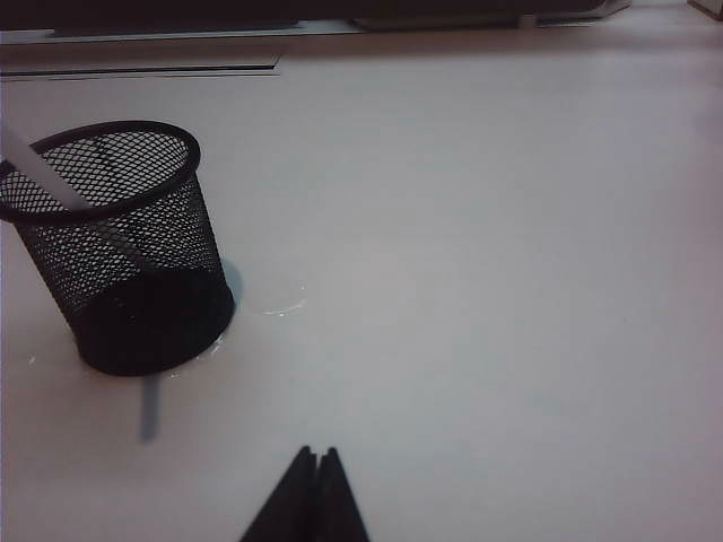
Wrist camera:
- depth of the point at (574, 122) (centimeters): 46.8
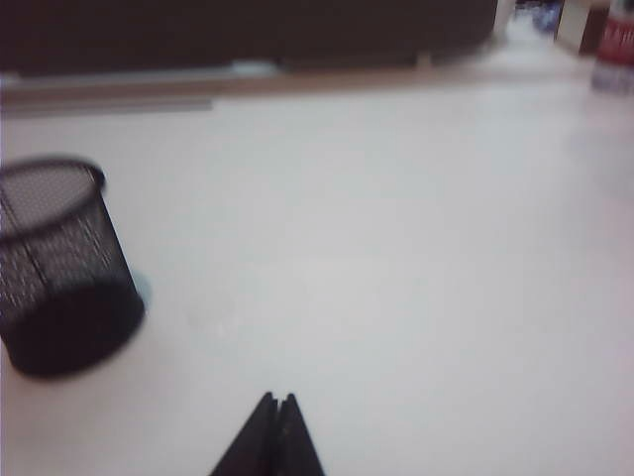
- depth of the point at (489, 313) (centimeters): 29.6
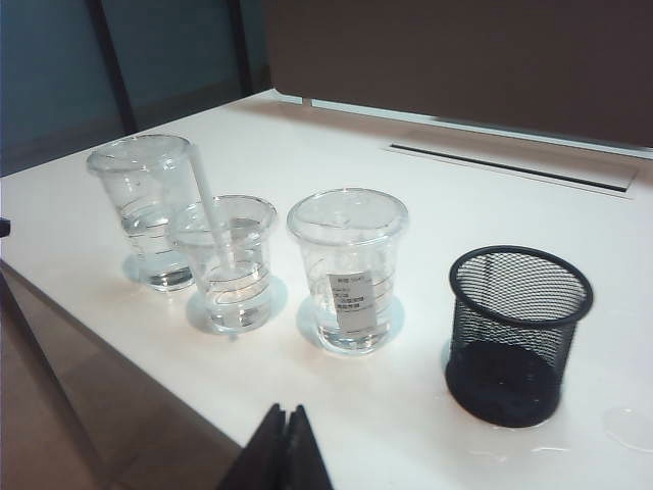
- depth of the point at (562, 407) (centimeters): 34.1
